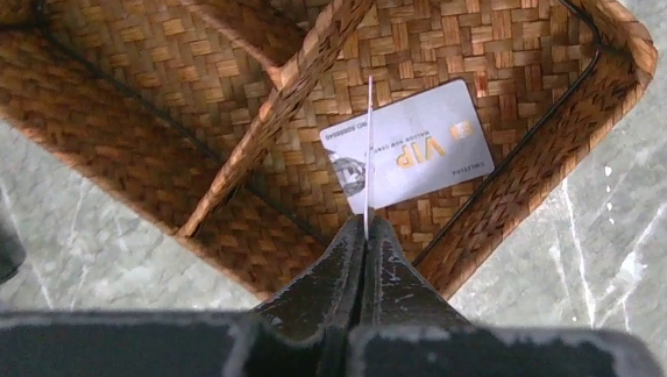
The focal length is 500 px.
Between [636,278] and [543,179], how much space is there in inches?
5.21

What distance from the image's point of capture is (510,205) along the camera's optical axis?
0.211 metres

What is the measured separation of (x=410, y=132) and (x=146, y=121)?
150 millimetres

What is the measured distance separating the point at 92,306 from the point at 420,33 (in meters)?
0.292

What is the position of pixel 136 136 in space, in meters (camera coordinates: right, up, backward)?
(-0.104, 0.028, -0.282)

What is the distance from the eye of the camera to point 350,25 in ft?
0.748

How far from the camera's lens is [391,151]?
27.6cm

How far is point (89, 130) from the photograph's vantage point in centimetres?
26.1

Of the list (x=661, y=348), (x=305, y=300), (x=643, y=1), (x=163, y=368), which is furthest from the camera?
(x=661, y=348)

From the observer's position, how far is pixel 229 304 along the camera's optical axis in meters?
0.346

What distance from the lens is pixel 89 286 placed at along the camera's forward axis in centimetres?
36.7

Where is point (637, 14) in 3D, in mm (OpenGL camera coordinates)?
(149, 85, -226)

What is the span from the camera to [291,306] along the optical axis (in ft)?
0.273

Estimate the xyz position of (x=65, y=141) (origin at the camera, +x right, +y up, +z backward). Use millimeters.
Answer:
(-122, 22, -244)

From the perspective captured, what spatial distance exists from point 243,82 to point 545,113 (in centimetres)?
16.5

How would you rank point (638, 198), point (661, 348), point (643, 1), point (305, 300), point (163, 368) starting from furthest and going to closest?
point (661, 348) > point (638, 198) > point (643, 1) > point (305, 300) > point (163, 368)

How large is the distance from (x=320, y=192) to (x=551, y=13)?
158 mm

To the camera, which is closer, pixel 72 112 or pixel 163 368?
pixel 163 368

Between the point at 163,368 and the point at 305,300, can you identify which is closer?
the point at 163,368

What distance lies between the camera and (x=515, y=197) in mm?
216

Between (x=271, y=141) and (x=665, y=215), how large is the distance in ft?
0.723

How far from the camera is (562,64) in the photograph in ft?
0.790
